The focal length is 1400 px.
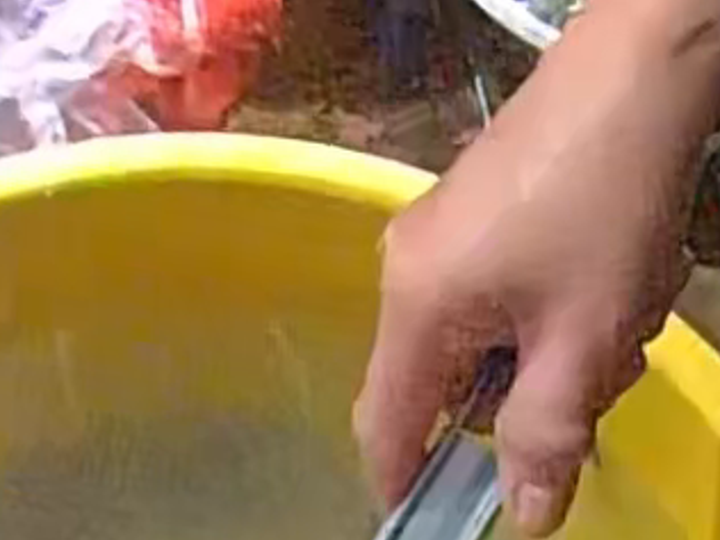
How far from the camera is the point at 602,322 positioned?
335mm

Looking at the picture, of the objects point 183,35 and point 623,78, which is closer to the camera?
point 623,78

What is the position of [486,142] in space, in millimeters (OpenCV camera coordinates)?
(31, -31, 342)

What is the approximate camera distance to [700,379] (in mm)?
467

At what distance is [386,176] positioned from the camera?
490 millimetres

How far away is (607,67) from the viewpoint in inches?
12.84

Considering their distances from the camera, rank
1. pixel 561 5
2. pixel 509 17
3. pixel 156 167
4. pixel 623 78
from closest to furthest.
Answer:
1. pixel 623 78
2. pixel 156 167
3. pixel 509 17
4. pixel 561 5

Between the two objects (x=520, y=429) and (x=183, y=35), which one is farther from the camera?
(x=183, y=35)

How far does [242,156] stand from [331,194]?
34mm

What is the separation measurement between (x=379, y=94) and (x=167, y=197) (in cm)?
25.6

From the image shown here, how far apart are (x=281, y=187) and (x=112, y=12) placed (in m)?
0.23

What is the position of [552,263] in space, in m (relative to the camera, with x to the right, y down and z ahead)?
(0.045, -0.002, 0.328)

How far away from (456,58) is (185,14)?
140mm

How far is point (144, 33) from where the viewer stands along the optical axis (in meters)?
0.69

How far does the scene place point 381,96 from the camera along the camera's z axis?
2.350ft

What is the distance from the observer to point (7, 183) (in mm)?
473

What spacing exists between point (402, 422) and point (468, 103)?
1.267 ft

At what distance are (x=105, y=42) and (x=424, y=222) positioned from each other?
0.37 metres

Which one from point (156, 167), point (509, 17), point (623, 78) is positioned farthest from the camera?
point (509, 17)

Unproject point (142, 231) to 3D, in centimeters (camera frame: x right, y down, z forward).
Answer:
(-7.6, -1.4, 48.8)

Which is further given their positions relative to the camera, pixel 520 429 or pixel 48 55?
pixel 48 55

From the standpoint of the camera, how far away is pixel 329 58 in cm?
71.7

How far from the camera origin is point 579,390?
0.34m
